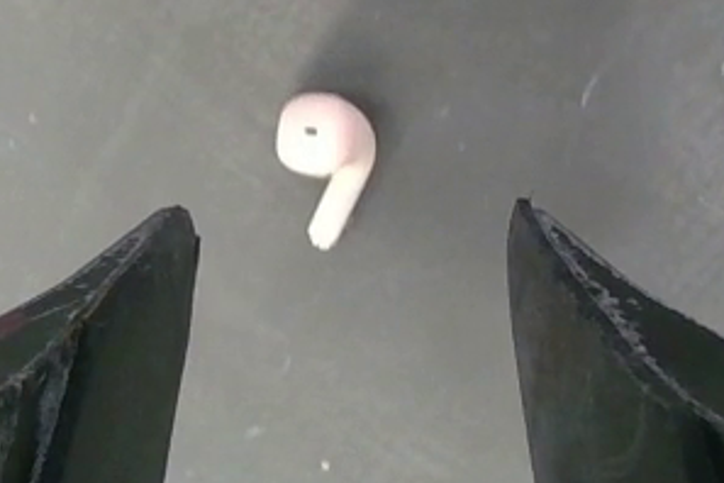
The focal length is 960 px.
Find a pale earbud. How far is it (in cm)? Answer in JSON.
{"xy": [322, 135], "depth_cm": 17.4}
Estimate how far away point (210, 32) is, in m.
0.183
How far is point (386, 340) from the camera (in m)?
0.197
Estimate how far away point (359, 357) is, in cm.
19.9
